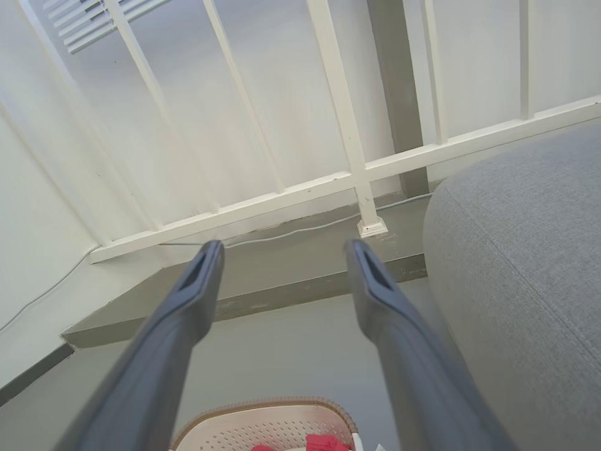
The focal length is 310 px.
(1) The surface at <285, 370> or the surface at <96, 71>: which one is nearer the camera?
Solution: The surface at <285, 370>.
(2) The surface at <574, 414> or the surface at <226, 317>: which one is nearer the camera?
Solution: The surface at <574, 414>.
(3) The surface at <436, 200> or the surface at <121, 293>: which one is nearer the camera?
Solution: The surface at <436, 200>.
